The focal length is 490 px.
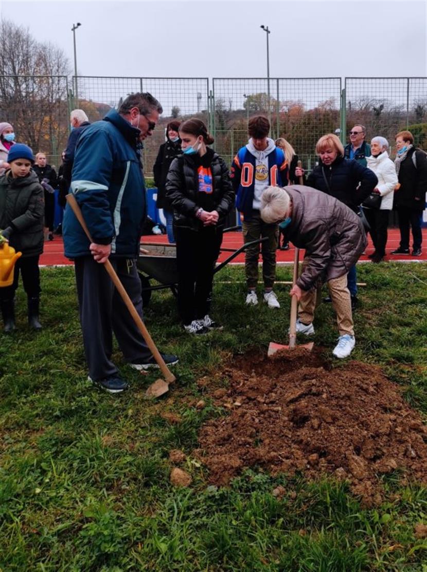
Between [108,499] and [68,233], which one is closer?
[108,499]

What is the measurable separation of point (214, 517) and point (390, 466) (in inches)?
38.6

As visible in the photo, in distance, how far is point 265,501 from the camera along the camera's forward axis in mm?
2381

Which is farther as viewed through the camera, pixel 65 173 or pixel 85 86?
pixel 85 86

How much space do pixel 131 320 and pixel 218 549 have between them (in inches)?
79.8

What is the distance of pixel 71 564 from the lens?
2076mm

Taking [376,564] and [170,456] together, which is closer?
[376,564]

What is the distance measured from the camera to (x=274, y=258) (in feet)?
18.0

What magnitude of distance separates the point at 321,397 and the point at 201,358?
1233mm

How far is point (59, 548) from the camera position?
216 centimetres

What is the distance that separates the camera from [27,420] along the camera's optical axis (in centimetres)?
319

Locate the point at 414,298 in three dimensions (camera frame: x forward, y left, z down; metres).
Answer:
(5.57, -2.28, 0.14)

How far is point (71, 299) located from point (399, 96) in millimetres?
10994

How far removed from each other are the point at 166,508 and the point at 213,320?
270 cm

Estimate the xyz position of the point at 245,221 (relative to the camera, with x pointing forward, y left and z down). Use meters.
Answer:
(5.48, -0.35, -0.72)

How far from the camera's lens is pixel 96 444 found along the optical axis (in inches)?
112

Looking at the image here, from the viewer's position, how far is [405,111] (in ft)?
43.1

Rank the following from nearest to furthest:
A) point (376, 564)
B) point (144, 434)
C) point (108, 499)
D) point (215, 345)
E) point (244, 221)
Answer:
point (376, 564) → point (108, 499) → point (144, 434) → point (215, 345) → point (244, 221)

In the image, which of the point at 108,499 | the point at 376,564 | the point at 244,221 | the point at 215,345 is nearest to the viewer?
the point at 376,564

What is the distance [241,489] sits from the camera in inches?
99.7

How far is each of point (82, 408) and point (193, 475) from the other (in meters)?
1.03

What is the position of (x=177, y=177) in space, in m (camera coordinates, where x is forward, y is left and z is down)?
(4.40, 0.32, -0.97)

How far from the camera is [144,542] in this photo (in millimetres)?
2191
